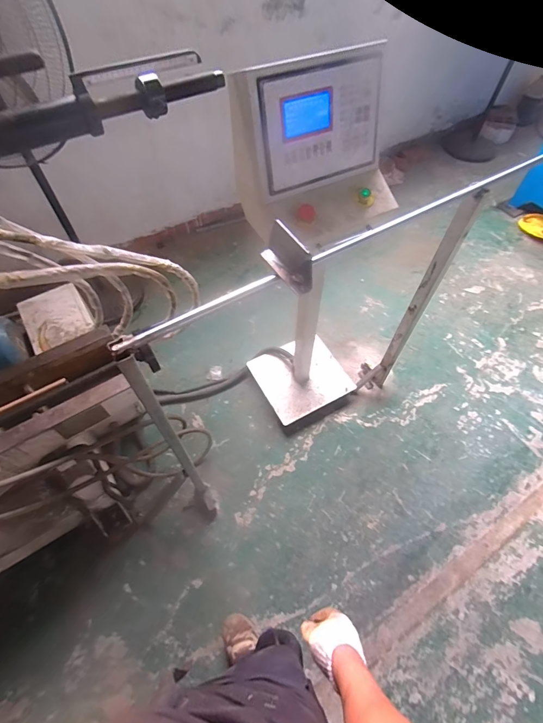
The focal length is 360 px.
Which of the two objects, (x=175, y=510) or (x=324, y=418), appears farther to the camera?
(x=324, y=418)

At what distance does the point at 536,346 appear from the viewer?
6.181 feet

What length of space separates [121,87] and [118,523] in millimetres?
1357

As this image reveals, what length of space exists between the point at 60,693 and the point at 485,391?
2015 millimetres

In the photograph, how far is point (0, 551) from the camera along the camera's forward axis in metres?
1.176

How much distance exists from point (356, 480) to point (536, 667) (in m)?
0.784

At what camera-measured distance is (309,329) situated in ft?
4.515

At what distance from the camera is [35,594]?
1.278 metres

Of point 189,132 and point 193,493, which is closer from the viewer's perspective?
point 193,493

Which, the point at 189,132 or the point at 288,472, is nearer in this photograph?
the point at 288,472

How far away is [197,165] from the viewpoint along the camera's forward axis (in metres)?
1.868

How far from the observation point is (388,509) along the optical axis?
1.419m

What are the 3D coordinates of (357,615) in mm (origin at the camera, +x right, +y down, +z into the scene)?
(297, 874, 1230)

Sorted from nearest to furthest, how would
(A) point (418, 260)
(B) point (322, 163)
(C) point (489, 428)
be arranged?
1. (B) point (322, 163)
2. (C) point (489, 428)
3. (A) point (418, 260)

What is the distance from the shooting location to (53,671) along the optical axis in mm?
1179

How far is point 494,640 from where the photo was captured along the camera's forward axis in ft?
3.932

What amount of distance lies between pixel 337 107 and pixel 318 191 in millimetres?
176

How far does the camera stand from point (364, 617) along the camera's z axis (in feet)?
4.024

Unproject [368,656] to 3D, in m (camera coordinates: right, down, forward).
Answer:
(0.318, 0.973, 1.176)

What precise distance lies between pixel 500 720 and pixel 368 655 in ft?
1.363

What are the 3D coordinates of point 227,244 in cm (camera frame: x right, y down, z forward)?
(-27.1, -72.3, 221.3)

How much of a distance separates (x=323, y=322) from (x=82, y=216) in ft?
4.331

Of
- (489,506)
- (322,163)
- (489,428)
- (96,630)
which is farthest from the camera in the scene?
(489,428)
